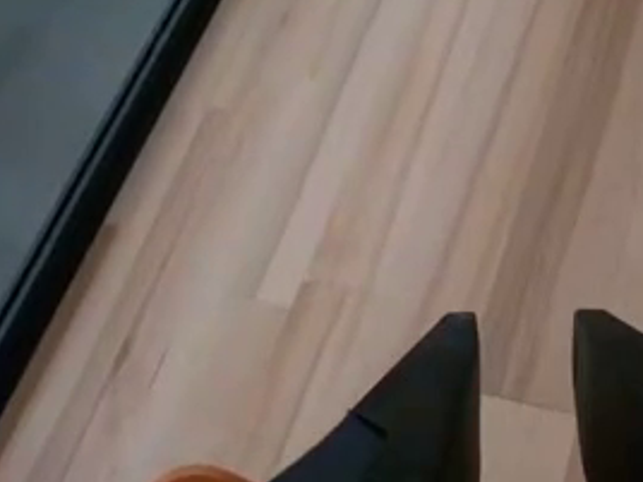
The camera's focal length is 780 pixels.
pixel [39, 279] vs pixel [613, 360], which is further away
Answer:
pixel [39, 279]
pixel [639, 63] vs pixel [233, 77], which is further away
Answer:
pixel [233, 77]
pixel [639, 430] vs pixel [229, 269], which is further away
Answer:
pixel [229, 269]
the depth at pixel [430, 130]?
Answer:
around 13.6 in
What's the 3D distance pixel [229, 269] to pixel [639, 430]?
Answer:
around 12.3 in
